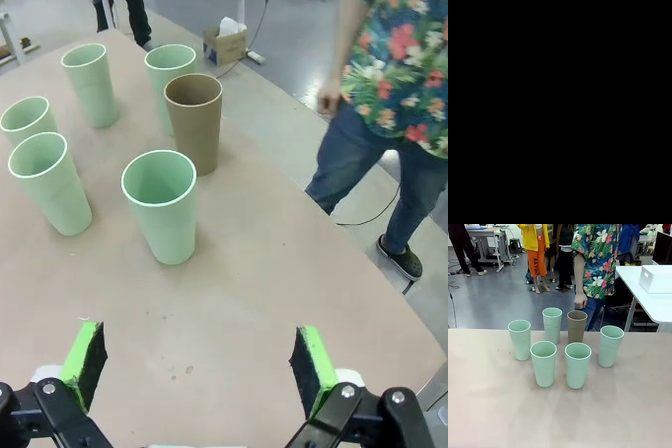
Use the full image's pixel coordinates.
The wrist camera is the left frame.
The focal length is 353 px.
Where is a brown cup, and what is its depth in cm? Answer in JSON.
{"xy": [194, 121], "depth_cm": 50.3}
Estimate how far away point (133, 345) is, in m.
0.458
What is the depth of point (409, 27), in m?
0.510
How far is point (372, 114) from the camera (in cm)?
72.0
